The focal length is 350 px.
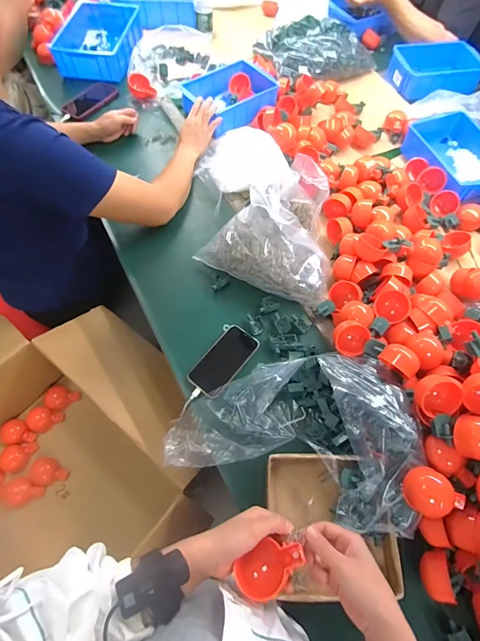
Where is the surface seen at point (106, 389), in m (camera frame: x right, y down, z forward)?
(-0.292, 0.151, 0.762)

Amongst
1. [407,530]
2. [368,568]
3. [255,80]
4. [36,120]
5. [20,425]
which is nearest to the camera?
[368,568]

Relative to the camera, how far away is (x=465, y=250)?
2.577ft

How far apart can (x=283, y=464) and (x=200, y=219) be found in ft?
1.884

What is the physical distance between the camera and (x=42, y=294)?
3.057 feet

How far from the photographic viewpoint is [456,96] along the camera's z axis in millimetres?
972

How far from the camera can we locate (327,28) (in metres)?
1.084

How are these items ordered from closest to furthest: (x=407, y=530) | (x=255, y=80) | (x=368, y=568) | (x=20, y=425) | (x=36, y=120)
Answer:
(x=368, y=568)
(x=407, y=530)
(x=36, y=120)
(x=20, y=425)
(x=255, y=80)

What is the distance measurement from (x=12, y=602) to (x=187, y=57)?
1.371m

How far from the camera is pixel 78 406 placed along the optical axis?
2.928ft

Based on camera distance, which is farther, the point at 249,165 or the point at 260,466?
the point at 249,165

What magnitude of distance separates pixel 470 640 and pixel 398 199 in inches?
32.78

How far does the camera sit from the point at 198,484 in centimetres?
94.5

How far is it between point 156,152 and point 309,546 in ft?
3.175

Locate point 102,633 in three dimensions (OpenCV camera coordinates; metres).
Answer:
(-0.134, 0.306, 0.342)

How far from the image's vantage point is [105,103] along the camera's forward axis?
101.9 cm

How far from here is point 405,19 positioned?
1.082 metres

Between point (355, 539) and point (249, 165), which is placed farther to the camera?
point (249, 165)

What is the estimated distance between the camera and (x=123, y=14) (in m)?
1.147

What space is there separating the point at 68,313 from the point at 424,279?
0.901 meters

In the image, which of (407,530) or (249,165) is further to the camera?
(249,165)

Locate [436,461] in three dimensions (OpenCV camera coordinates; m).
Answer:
(0.301, 0.216, 0.536)

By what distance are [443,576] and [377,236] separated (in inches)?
23.74
